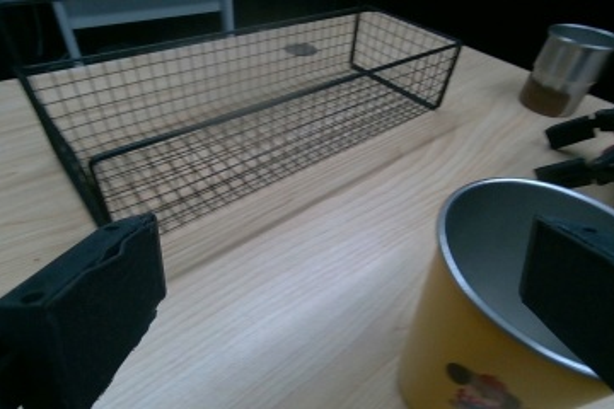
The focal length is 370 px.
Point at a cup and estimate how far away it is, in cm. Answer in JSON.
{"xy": [580, 46], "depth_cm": 38.5}
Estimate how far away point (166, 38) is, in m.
2.11
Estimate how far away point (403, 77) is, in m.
0.49
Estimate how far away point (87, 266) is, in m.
0.06
